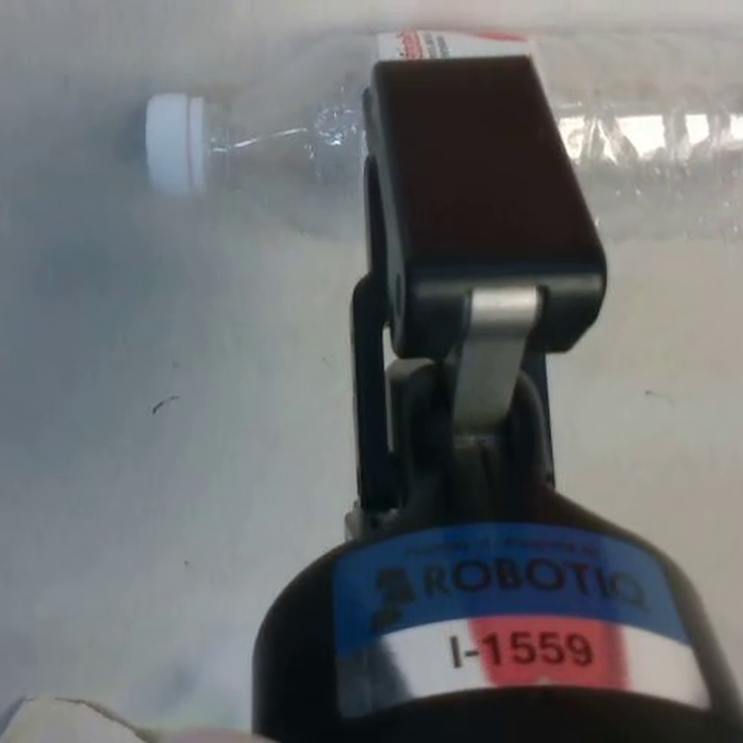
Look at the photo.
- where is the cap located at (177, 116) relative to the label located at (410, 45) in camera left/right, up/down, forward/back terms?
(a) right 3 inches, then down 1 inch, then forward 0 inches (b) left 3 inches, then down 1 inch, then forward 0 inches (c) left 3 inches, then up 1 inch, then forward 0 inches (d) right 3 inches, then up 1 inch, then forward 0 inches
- b
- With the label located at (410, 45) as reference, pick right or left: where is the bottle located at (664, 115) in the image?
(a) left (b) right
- b
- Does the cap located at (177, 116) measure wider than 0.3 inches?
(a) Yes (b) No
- a
